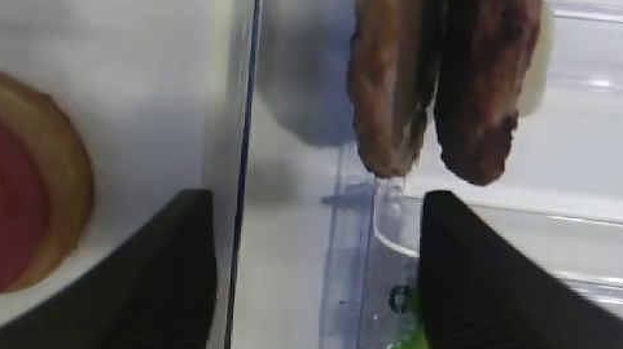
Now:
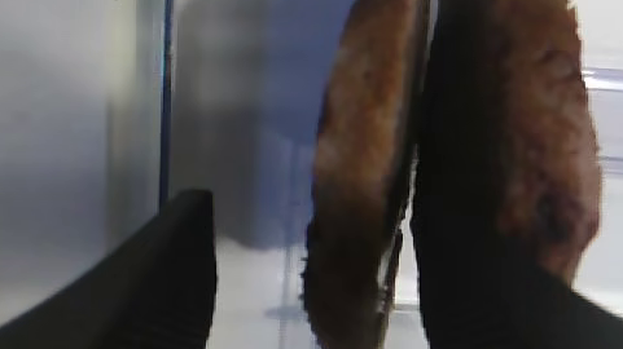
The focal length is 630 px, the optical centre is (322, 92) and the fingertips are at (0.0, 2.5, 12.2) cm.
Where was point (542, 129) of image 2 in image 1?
out of view
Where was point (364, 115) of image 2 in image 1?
out of view
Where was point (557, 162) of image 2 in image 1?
out of view
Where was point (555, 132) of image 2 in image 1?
out of view
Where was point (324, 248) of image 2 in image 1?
[362, 45]
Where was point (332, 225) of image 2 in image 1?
[367, 29]
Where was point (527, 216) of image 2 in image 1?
[493, 25]
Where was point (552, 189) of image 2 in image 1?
[508, 6]
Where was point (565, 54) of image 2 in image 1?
out of view
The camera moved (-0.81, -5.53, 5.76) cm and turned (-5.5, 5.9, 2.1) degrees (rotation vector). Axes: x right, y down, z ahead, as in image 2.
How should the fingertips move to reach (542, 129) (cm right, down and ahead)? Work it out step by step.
In image 1: out of view, so can't triangulate
Estimated depth ≈ 10.6 cm
Right of the camera = (x - centre x) × depth / focal length = (542 - 322) × 10.6 / 630 = 3.7 cm
Down from the camera = (y - centre y) × depth / focal length = (129 - 92) × 10.6 / 630 = 0.6 cm
Offset = (right, down, depth) - fingertips = (3.7, 0.6, 10.6) - (0.0, 2.5, 12.2) = (3.7, -1.9, -1.6) cm
Between the fingers? no
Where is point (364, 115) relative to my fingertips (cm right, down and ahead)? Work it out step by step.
In image 1: out of view, so can't triangulate
Estimated depth ≈ 10.3 cm
Right of the camera = (x - centre x) × depth / focal length = (364 - 322) × 10.3 / 630 = 0.7 cm
Down from the camera = (y - centre y) × depth / focal length = (115 - 92) × 10.3 / 630 = 0.4 cm
Offset = (right, down, depth) - fingertips = (0.7, 0.4, 10.3) - (0.0, 2.5, 12.2) = (0.7, -2.1, -1.9) cm
Between the fingers? no
